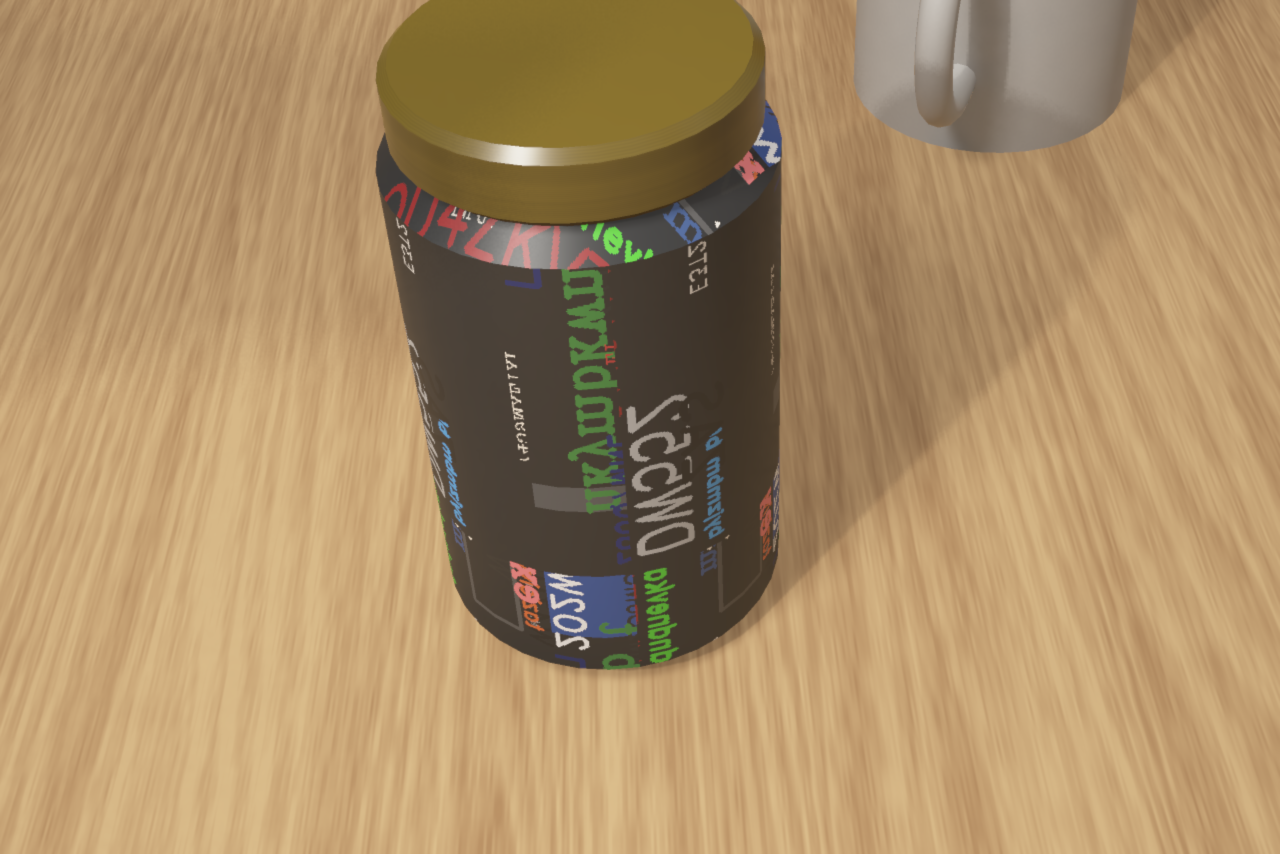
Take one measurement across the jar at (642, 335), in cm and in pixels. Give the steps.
True size ≈ 6.8 cm
Edge pixels: (406, 335), (779, 335)
Apparent size = 779 - 406 = 373 px
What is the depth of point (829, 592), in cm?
36.1
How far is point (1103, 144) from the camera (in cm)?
47.9
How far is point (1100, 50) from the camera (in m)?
0.465
